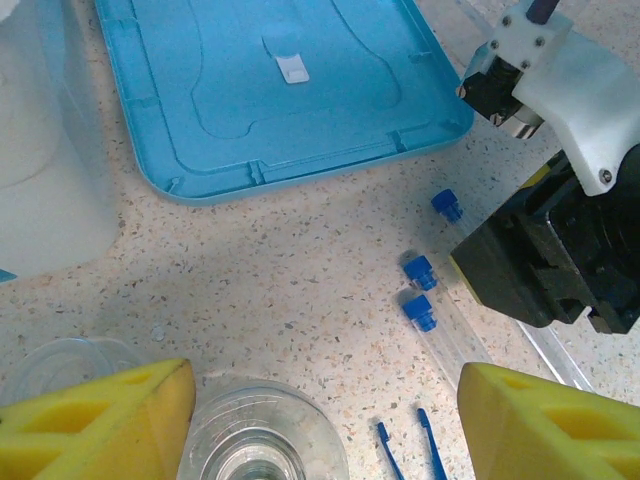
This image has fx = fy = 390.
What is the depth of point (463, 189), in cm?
28.5
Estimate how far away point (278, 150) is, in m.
0.265
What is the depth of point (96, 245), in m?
0.205
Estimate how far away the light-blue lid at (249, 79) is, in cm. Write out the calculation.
True size ≈ 24.8 cm
Edges: (124, 109), (433, 36)
Size in pixels = √((433 − 124)² + (109 − 36)²) = 318 px
Distance from the camera = focal length × true size ÷ size in pixels = 390 × 24.8 ÷ 318 = 30.4 cm
